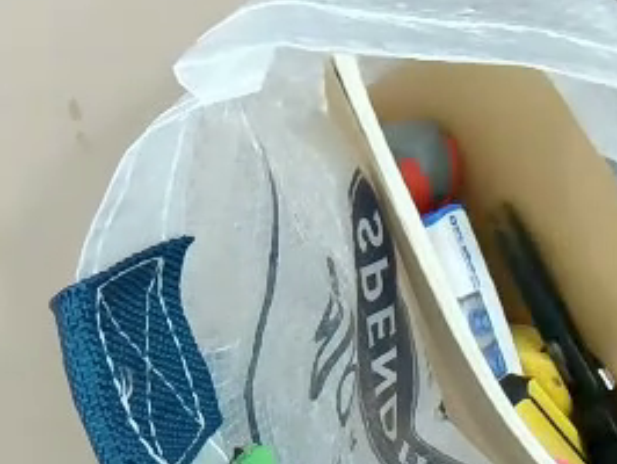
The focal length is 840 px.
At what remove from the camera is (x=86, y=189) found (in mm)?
367

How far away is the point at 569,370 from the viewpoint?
0.937 feet

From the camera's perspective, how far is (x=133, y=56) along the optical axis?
37.5cm

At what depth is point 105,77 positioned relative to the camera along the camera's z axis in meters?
0.372

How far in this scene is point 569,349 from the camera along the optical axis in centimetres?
28.5

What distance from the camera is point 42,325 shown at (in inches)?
14.14

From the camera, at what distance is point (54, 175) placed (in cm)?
36.5

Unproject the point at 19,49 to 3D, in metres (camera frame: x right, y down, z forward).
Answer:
(-0.132, -0.085, 0.367)

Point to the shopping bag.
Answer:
(458,17)

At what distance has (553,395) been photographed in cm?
28.8
